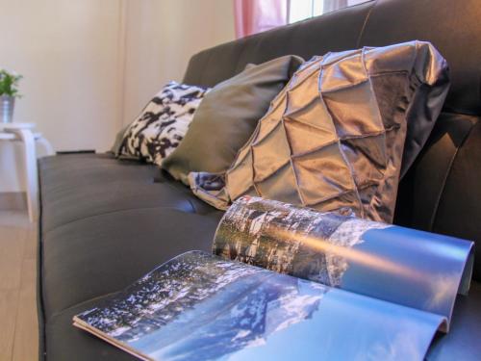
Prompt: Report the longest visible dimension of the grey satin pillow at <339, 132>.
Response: 43.8 cm

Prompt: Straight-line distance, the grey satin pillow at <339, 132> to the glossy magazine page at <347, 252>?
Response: 27.4 cm

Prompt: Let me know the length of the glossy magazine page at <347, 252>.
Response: 32.3 cm

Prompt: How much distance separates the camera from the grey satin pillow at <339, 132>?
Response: 99.6 cm

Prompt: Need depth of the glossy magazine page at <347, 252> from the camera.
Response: 78.2 cm

